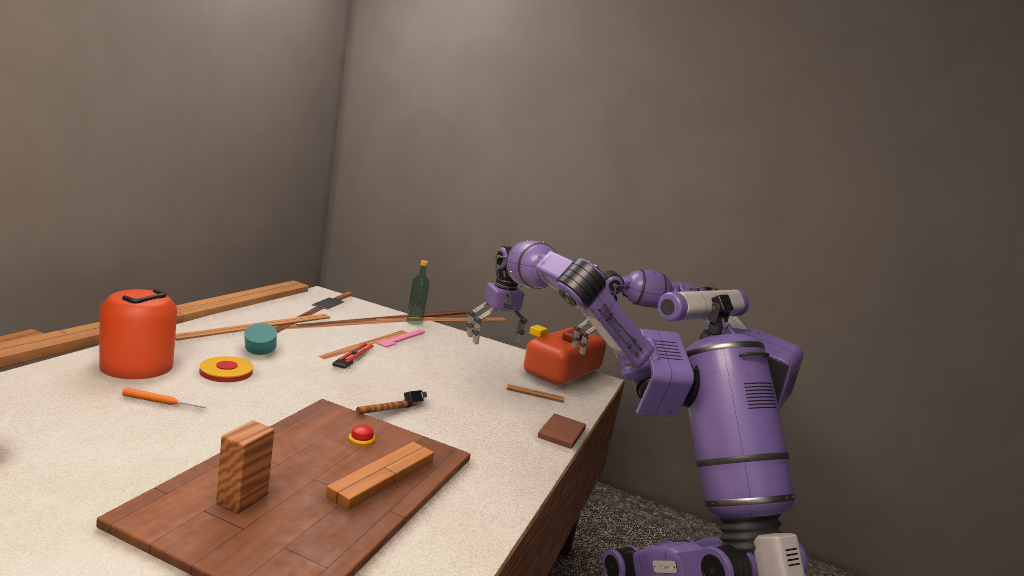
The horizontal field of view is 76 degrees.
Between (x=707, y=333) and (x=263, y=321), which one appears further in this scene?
(x=263, y=321)

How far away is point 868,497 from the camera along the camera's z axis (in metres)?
2.844

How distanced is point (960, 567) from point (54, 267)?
3675 mm

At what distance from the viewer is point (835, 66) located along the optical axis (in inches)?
102.69

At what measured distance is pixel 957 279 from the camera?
8.487 feet

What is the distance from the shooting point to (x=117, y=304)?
71.47 inches

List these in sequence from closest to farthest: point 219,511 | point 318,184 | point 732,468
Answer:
point 219,511 → point 732,468 → point 318,184

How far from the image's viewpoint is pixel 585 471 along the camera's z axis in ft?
7.137

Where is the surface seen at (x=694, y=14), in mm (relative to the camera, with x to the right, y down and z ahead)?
(762, -1141, 2757)

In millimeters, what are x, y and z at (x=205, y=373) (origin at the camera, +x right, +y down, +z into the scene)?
(-899, 251, 1938)

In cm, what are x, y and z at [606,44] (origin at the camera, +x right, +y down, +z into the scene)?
(41.5, -107.1, 290.5)

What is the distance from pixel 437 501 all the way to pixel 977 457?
234.5 cm

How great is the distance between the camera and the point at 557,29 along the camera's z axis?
2969mm

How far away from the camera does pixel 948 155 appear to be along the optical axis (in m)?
2.526

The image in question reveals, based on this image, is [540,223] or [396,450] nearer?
[396,450]

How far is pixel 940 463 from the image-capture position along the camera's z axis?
8.929ft

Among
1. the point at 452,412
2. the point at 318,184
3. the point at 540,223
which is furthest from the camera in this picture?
the point at 318,184

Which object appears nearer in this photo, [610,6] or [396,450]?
[396,450]

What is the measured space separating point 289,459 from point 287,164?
1972 millimetres

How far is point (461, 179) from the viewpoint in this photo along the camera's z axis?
10.704ft

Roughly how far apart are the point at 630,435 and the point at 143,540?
2334 millimetres

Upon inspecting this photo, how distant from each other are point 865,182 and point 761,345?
1.327 m

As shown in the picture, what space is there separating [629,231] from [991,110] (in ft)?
4.667
